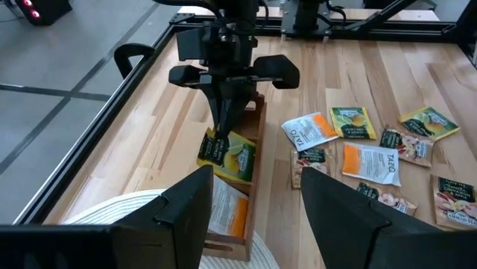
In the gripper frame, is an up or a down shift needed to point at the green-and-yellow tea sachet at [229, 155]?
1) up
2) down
2

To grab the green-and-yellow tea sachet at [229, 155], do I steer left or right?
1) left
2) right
1

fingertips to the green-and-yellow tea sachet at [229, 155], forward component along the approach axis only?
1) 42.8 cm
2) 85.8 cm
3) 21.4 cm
3

